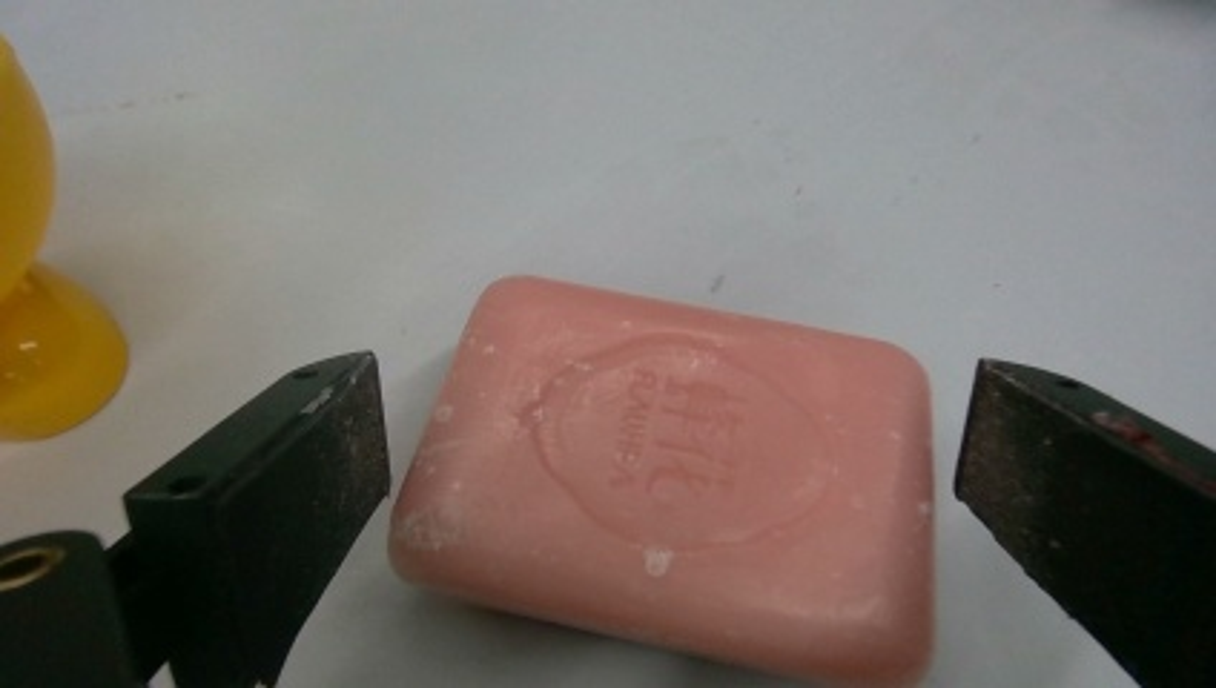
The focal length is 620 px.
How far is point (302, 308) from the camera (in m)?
0.135
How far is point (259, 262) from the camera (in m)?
0.141
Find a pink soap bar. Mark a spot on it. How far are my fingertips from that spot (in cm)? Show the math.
Where the fingertips would meet: at (661, 385), depth: about 11.4 cm
Pink soap bar: at (669, 485), depth: about 8.7 cm
Forward = object depth - fingertip depth = 8.7 - 11.4 = -2.7 cm
Right of the fingertips: about -0.1 cm
Down from the fingertips: about 1.2 cm
Distance = sqrt(forward^2 + right^2 + down^2) = sqrt((-2.7)^2 + (-0.1)^2 + 1.2^2) = 3.0 cm
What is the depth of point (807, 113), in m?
0.168
